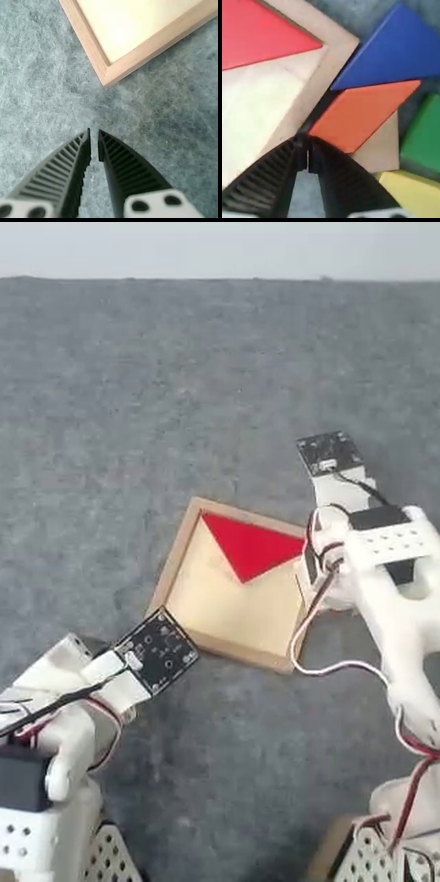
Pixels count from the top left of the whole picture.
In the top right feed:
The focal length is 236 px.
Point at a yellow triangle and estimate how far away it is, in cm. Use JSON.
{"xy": [430, 199], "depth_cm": 12.2}
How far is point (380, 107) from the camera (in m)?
0.111
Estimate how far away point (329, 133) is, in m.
0.117
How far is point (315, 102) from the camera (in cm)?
11.0
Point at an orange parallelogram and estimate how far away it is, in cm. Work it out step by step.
Location: (362, 113)
Opposite edges: (346, 89), (381, 124)
Apparent span = √((381 − 346)² + (124 − 89)²) = 49 px
True span ≈ 2.5 cm
Distance = focal length × true span / apparent span = 236 × 2.5 / 49 = 12.0 cm
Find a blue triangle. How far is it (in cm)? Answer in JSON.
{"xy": [399, 47], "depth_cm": 10.0}
